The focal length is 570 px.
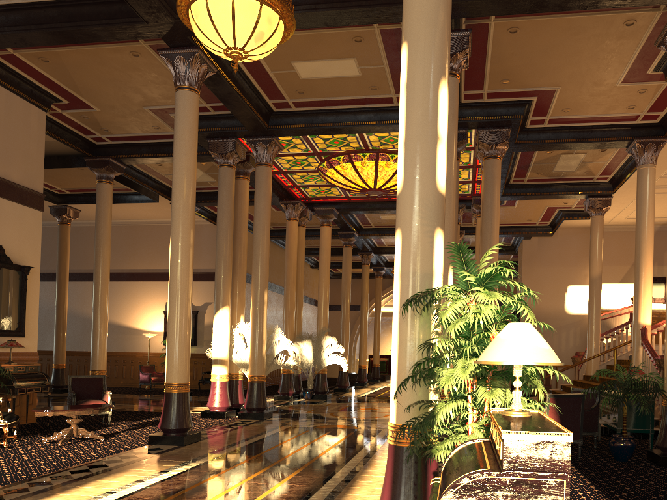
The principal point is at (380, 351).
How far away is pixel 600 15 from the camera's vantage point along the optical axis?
7929mm

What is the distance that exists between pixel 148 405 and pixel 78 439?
18.6 feet

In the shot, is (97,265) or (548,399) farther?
(97,265)

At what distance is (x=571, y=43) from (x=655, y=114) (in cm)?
351

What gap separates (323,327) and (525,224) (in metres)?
8.49

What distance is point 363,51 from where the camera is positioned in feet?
29.5

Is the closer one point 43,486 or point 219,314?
point 43,486

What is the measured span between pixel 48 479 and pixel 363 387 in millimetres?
18062

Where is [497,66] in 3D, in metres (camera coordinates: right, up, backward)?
(1.91, 4.70, -9.37)

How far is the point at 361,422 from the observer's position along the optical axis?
38.4 feet

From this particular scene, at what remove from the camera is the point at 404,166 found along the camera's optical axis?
3.95m

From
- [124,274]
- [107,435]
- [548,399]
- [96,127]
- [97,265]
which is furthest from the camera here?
[124,274]

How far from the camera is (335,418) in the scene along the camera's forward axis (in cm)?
1220

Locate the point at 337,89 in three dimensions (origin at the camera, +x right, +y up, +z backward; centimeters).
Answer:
(-80, 475, -1028)

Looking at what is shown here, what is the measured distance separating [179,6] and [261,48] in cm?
86

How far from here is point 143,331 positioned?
21280 millimetres

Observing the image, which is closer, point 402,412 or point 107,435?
point 402,412

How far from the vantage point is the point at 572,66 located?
933 centimetres

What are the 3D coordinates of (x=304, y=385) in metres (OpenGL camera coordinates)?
(-3.24, -1.52, -25.07)

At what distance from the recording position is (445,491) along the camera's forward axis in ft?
6.91

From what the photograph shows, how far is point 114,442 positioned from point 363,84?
729cm

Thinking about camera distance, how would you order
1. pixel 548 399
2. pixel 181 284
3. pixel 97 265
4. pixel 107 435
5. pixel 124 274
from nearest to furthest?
pixel 548 399 → pixel 181 284 → pixel 107 435 → pixel 97 265 → pixel 124 274

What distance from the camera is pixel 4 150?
9834 mm
